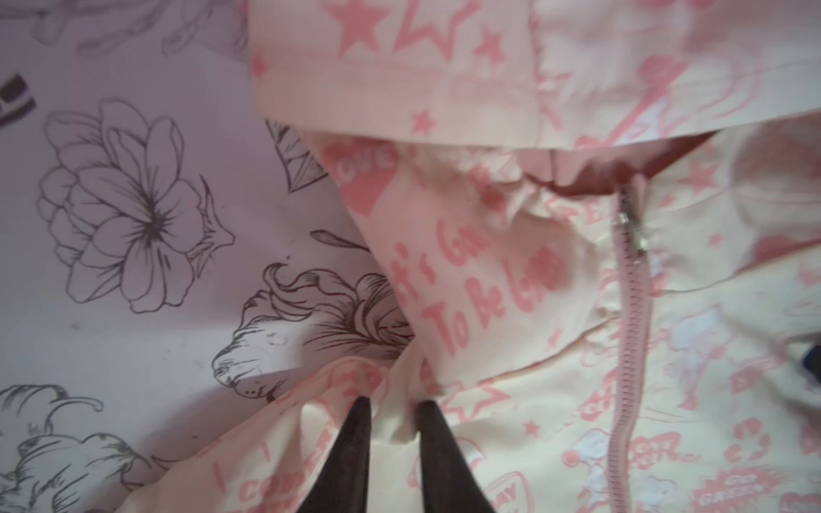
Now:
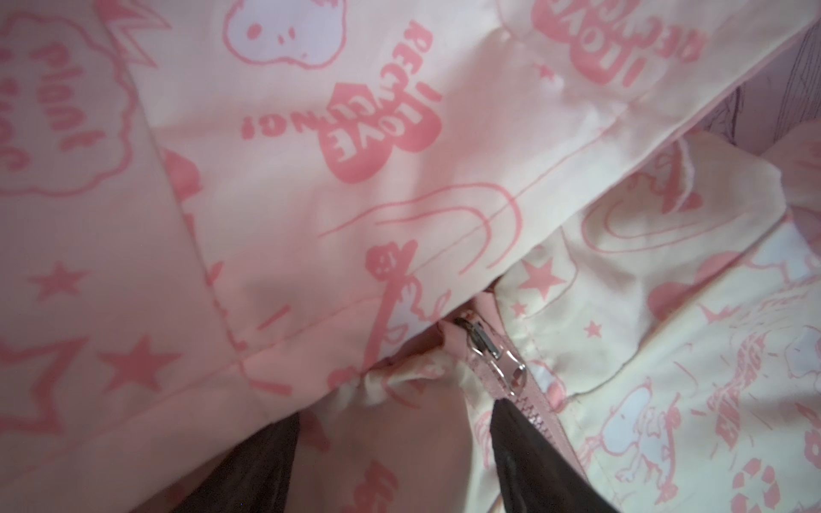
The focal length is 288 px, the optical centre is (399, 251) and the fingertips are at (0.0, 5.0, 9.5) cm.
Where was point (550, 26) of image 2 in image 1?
out of view
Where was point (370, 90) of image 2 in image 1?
out of view
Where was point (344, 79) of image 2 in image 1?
out of view
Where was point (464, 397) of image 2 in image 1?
[596, 250]
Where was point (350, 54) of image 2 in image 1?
out of view
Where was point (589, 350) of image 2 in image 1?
[701, 258]
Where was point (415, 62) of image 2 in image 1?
out of view
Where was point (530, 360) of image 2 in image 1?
[651, 248]
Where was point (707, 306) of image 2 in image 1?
[807, 260]
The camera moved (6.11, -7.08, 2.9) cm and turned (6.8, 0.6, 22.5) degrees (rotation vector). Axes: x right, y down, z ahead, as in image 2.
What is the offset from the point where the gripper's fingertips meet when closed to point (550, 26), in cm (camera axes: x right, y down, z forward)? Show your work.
Same point in image 1: out of view, so can't triangulate
Depth by eye: about 8.8 cm
Right of the camera: about 4.7 cm
Down from the camera: about -6.5 cm
From the fingertips = (right, down, depth) - fingertips = (4.7, -6.5, 8.8) - (0.0, 5.0, 9.5) = (4.7, -11.5, -0.7) cm
Is that point where the fingertips would close? no
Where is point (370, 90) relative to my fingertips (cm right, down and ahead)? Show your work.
Same point in image 1: out of view, so can't triangulate
Depth by eye: about 8.2 cm
Right of the camera: about -0.8 cm
Down from the camera: about -4.3 cm
From the fingertips = (right, down, depth) - fingertips = (-0.8, -4.3, 8.2) - (0.0, 5.0, 9.5) = (-0.8, -9.3, -1.3) cm
Is that point where the fingertips would close? no
